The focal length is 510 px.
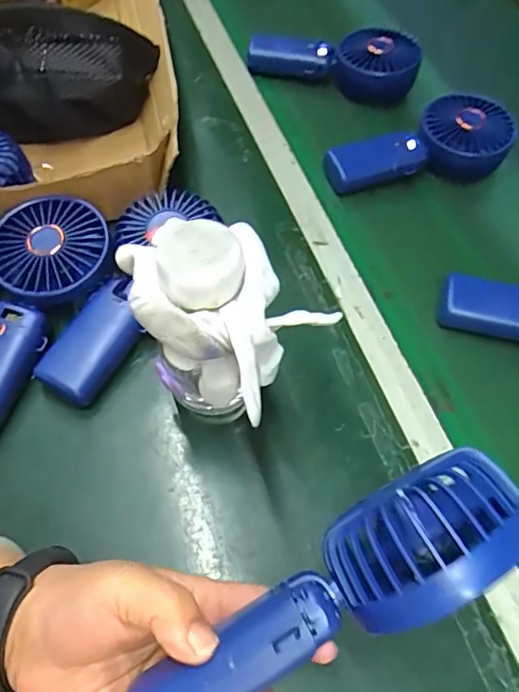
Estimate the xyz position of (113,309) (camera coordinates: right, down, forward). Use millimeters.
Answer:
(-105, -26, 365)

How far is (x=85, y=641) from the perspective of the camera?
217 millimetres

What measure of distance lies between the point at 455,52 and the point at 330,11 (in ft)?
1.435

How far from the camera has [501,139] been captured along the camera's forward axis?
47.6cm

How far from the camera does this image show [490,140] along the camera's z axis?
0.474 m

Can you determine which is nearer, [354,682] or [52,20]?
[354,682]

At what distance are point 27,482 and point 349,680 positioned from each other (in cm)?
23.1

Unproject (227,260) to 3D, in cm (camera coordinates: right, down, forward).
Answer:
(-1.5, -4.1, 24.6)

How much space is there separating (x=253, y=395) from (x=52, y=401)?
0.662 ft

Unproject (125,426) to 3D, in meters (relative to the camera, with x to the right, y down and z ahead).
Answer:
(-0.093, 0.056, 0.353)

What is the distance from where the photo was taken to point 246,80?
55.4 cm

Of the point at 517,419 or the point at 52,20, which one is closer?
the point at 517,419

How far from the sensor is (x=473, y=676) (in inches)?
11.37

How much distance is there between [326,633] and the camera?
202 mm

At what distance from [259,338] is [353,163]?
0.295 m

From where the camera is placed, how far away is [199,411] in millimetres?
355

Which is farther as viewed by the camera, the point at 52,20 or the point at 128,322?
the point at 52,20

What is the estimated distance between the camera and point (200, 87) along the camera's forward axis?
1.746ft

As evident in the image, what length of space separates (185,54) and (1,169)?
0.258m

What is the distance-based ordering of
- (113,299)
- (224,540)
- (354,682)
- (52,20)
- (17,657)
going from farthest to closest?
(52,20) > (113,299) > (224,540) > (354,682) > (17,657)

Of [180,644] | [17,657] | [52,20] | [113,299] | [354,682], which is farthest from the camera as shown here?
[52,20]

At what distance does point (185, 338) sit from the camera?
0.800 feet

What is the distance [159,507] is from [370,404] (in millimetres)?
162
